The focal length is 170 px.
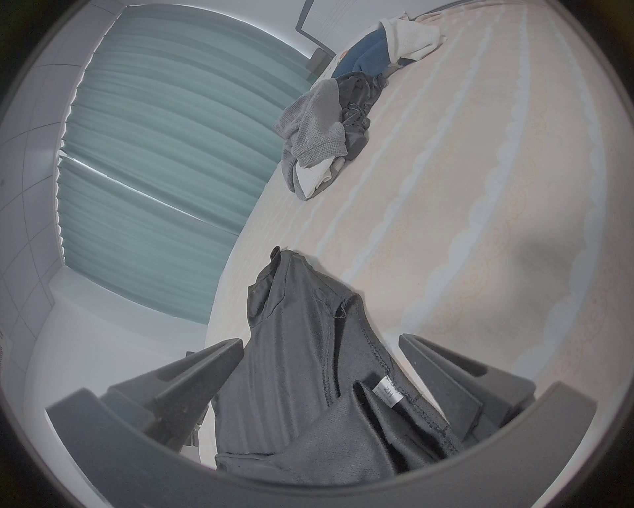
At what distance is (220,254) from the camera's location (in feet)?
5.573

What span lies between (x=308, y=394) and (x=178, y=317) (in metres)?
2.797

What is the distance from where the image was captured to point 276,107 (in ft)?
3.691

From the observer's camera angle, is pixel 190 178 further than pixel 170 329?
No

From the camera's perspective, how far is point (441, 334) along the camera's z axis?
8.7 cm

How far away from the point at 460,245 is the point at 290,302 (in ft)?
0.700

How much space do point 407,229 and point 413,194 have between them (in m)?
0.037

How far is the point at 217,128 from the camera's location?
107.0 cm

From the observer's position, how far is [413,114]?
0.557 feet

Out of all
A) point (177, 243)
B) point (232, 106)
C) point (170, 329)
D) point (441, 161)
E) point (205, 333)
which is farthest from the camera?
point (205, 333)

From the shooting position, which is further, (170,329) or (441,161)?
(170,329)

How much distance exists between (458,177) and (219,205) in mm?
1717

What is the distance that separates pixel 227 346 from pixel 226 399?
1.436 feet

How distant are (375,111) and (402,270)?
31.7 cm

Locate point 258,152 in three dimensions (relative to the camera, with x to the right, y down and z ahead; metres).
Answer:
(-0.499, -0.861, 1.282)

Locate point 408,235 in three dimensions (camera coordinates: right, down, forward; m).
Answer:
(0.078, -0.016, 0.134)

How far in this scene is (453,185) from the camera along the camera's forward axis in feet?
0.361

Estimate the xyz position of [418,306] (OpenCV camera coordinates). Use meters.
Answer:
(0.073, 0.037, 0.107)

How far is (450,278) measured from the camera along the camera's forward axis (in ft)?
0.312

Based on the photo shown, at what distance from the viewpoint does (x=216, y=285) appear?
74.85 inches

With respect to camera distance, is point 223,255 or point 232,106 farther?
point 223,255

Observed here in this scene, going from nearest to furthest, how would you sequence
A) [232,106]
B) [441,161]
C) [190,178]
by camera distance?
[441,161], [232,106], [190,178]

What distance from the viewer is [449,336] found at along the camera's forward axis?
0.082 metres
